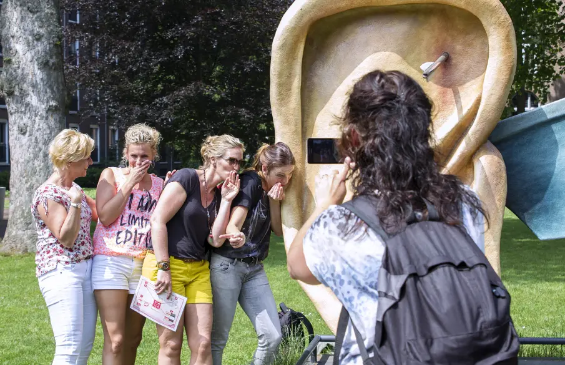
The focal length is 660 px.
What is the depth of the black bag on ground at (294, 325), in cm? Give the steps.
Opposite edges: (283, 302), (283, 340)
Real size ≈ 30.4 cm
Size in the image = 340 − 302 = 38 px
Depth = focal length × real size / size in the image = 660 × 30.4 / 38 = 528.0 cm
